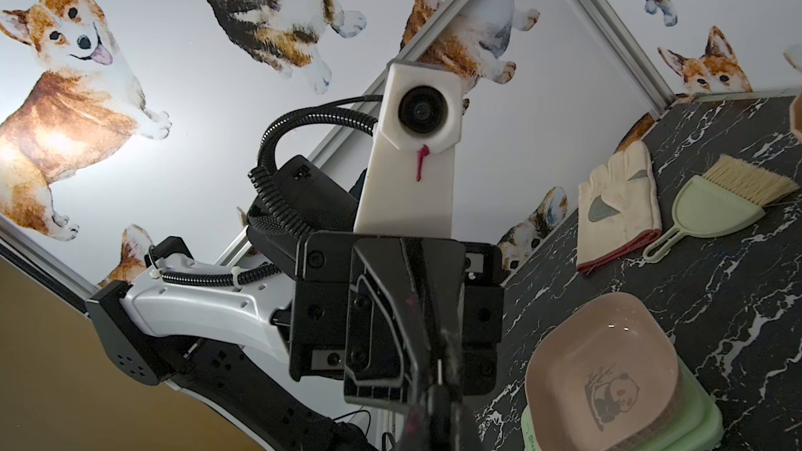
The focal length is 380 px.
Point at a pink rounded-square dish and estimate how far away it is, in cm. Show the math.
Location: (601, 384)
Opposite edges: (533, 421), (668, 339)
Size in the image = √((668 - 533)² + (421 - 339)²) = 158 px
True size ≈ 14.4 cm
Depth = focal length × true size / size in the image = 380 × 14.4 / 158 = 34.6 cm
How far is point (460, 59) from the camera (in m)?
0.74
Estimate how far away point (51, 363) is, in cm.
90.0
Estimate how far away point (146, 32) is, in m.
0.67
